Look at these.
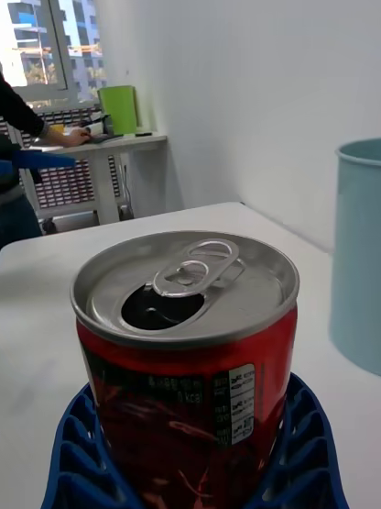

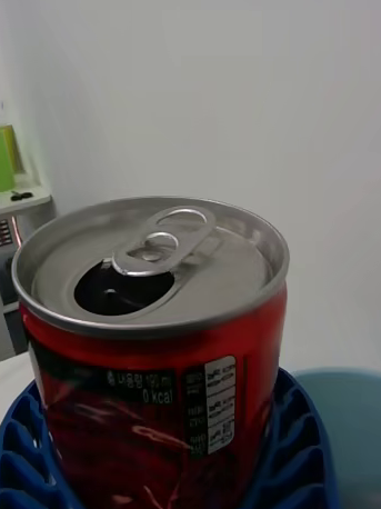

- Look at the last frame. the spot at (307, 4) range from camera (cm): 30
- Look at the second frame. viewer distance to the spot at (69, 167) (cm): 109
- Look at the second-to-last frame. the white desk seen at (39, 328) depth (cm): 51
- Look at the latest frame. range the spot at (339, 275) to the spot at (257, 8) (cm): 22
